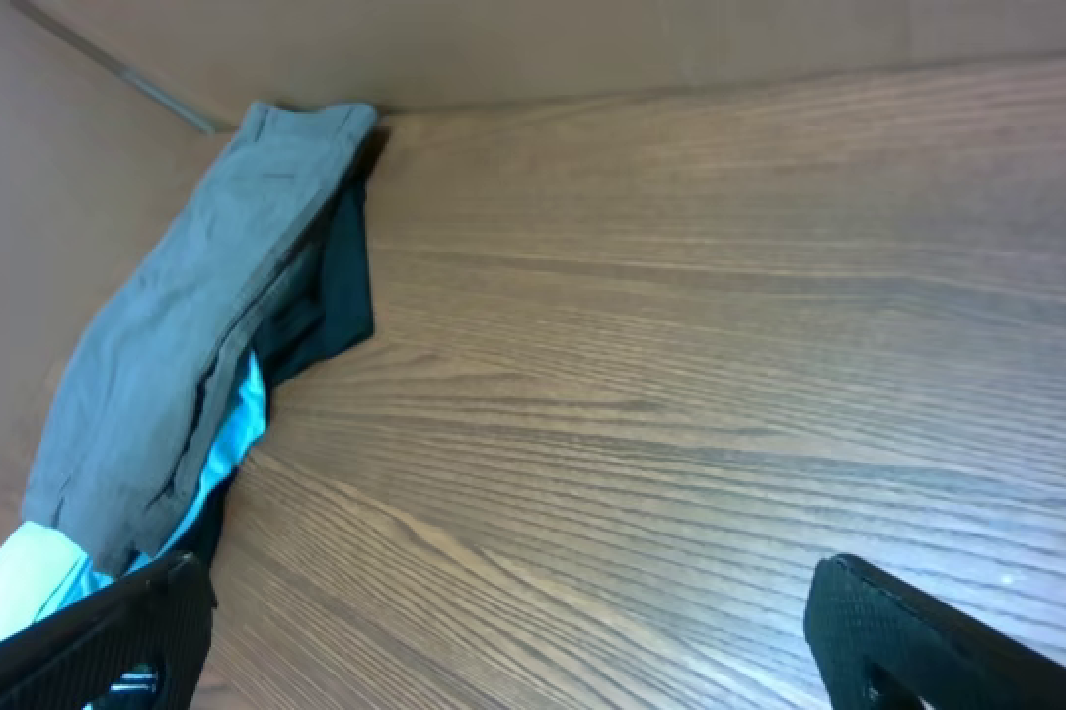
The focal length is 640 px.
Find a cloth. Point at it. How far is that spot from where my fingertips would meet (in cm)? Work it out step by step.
Where the fingertips would meet: pixel (508, 587), depth ≈ 9.5 cm
Cloth: pixel (220, 284), depth ≈ 61.3 cm
Forward = object depth - fingertip depth = 61.3 - 9.5 = 51.8 cm
Right of the fingertips ≈ -27.8 cm
Down from the fingertips ≈ -10.0 cm
Total distance = √(forward² + right² + down²) = √(51.8² + (-27.8)² + (-10.0)²) = 59.6 cm
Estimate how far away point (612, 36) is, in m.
0.473
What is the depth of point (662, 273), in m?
0.433
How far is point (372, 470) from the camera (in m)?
0.487
